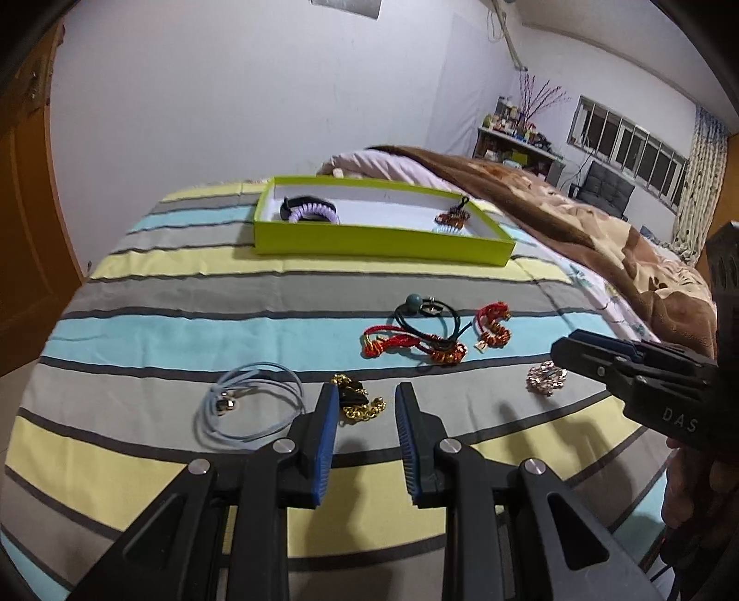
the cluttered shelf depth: 1.862 m.
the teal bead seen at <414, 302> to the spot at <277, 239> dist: 0.131 m.
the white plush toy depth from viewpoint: Not in frame.
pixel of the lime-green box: <379, 241>
